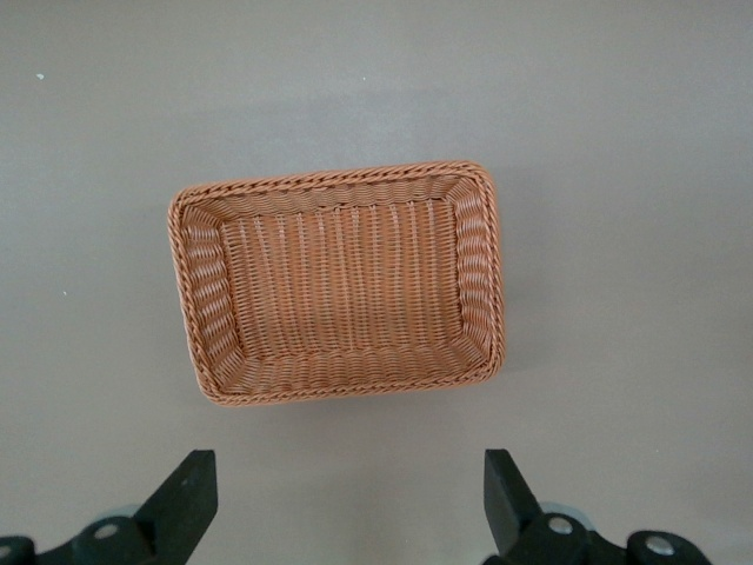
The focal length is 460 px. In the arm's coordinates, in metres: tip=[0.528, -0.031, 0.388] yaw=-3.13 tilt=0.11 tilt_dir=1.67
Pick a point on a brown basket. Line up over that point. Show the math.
Brown basket: at (333, 283)
Where the gripper would land: (368, 275)
Error right in the picture ≈ -0.041 m
Error up in the picture ≈ -0.008 m
Picture right, in the arm's axes = (cos(yaw), sin(yaw)) = (cos(-3.13), sin(-3.13)) = (-1.000, -0.012)
Picture up, in the arm's axes = (-sin(yaw), cos(yaw)) = (0.012, -1.000)
Move = error right * picture right + error up * picture up = -0.041 * (-1.000, -0.012) + (-0.008) * (0.012, -1.000) = (0.041, 0.008) m
New position = tip + move = (0.528, -0.031) + (0.041, 0.008) = (0.569, -0.023) m
Length of the move = sqrt(0.041^2 + 0.008^2) = 0.042 m
Lined up already (within 0.02 m)? 0.042 >= 0.02, so no
